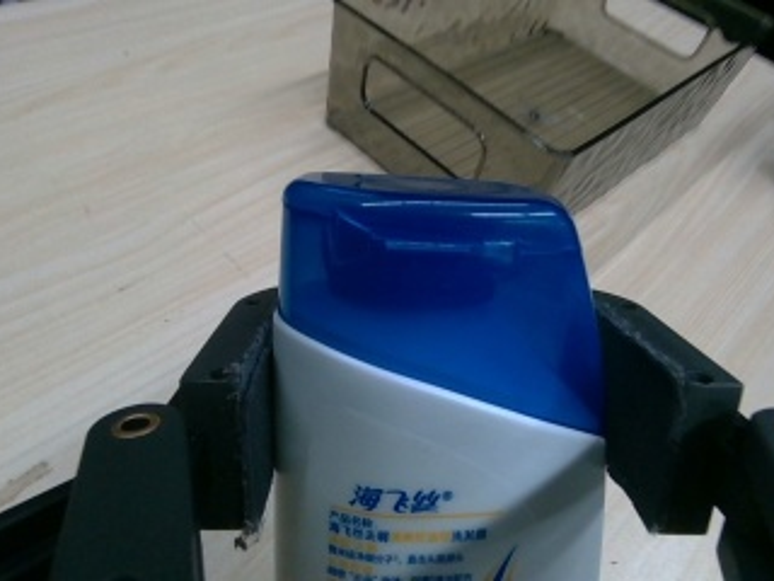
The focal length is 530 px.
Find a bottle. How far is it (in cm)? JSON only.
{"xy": [439, 344], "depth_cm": 7.6}
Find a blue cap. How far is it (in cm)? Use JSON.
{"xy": [434, 284], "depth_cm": 7.5}
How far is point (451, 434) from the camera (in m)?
0.07
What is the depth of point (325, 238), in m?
0.08
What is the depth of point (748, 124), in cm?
41.4
